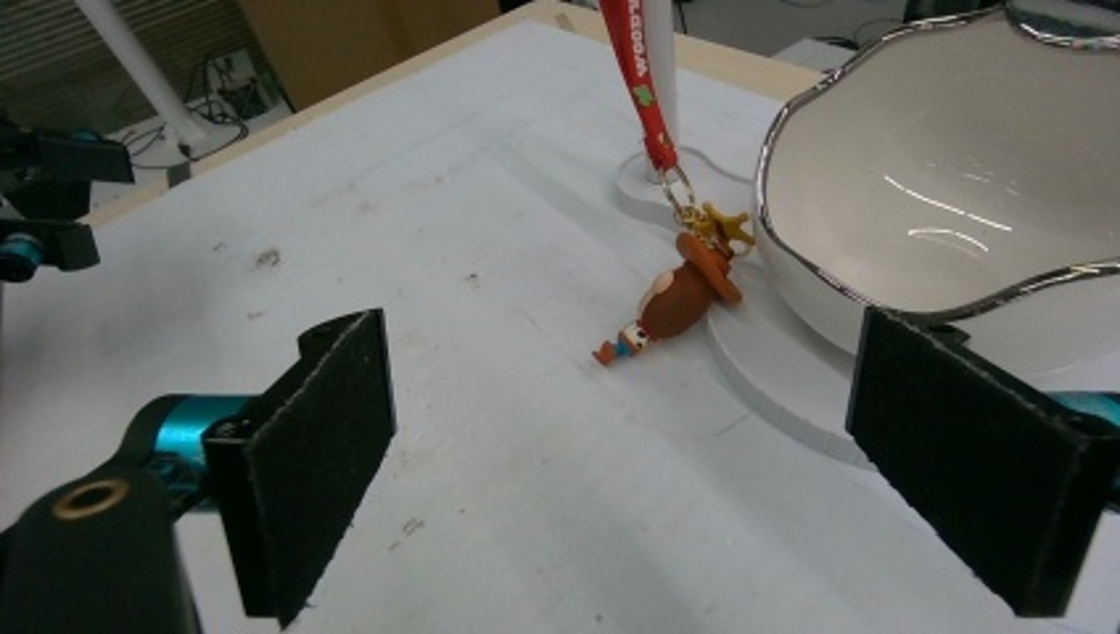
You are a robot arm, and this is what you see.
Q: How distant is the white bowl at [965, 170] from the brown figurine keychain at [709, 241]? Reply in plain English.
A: Looks like 104 mm.
